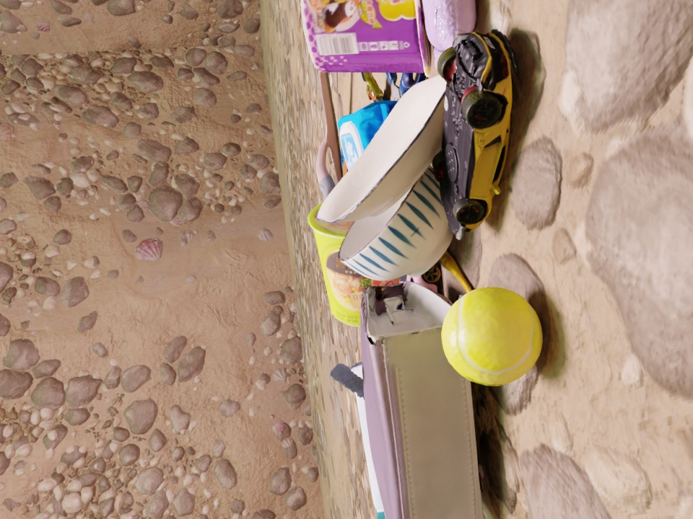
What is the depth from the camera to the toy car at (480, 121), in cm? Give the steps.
Edges: (469, 32), (462, 236)
True size parallel to the image plane ≈ 14.5 cm
Size in pixels = √((469 - 462)² + (236 - 32)²) = 204 px
Focal length ≈ 660 px
Distance from the camera = focal length × true size / size in pixels = 660 × 14.5 / 204 = 46.9 cm
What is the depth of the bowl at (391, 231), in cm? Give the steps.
Edges: (339, 259), (439, 187)
True size parallel to the image plane ≈ 11.1 cm
Size in pixels = √((439 - 339)² + (259 - 187)²) = 123 px
Distance from the camera = focal length × true size / size in pixels = 660 × 11.1 / 123 = 59.6 cm
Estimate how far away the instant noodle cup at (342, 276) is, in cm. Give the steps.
Edges: (320, 204), (350, 325)
True size parallel to the image plane ≈ 13.8 cm
Size in pixels = √((350 - 320)² + (325 - 204)²) = 125 px
Distance from the camera = focal length × true size / size in pixels = 660 × 13.8 / 125 = 72.9 cm
